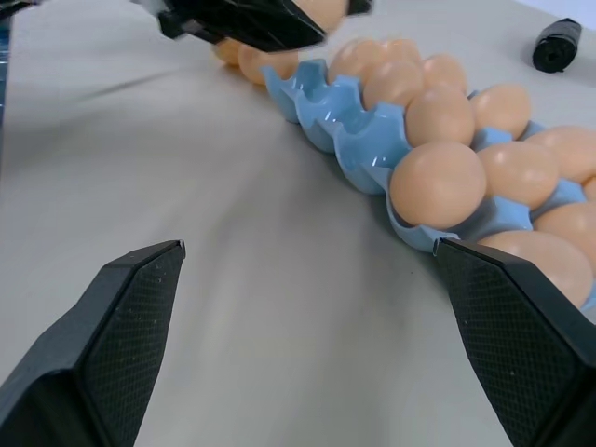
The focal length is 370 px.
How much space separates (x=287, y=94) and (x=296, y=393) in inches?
7.17

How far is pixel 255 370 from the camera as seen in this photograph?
14.5cm

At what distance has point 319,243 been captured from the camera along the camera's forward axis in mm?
196

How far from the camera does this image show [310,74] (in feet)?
0.911

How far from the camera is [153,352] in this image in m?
0.079

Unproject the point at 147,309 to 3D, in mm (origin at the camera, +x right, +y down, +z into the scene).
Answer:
(-30, 18, 76)

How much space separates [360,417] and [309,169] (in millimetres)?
152

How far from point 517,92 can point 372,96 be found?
0.097m

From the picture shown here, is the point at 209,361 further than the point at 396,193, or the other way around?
the point at 396,193

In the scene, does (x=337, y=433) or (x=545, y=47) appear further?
(x=545, y=47)

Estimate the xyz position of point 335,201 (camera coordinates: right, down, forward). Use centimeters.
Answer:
(2.6, -1.3, 22.2)

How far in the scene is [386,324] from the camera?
164mm

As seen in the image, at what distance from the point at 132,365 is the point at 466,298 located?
0.074 metres

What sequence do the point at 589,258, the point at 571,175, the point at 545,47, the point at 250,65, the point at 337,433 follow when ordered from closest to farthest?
1. the point at 337,433
2. the point at 589,258
3. the point at 571,175
4. the point at 250,65
5. the point at 545,47

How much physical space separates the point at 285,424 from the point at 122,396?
8.3cm

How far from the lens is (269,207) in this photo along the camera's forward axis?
21.2cm

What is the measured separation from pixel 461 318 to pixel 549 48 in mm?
471

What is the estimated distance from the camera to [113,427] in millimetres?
61

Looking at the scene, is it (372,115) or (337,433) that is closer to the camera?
(337,433)

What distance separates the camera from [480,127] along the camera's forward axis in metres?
0.234

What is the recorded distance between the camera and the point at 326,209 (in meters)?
0.216

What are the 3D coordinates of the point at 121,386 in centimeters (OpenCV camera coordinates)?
(-3.0, 2.9, 6.4)

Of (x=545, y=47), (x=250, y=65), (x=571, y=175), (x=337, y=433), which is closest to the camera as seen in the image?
(x=337, y=433)
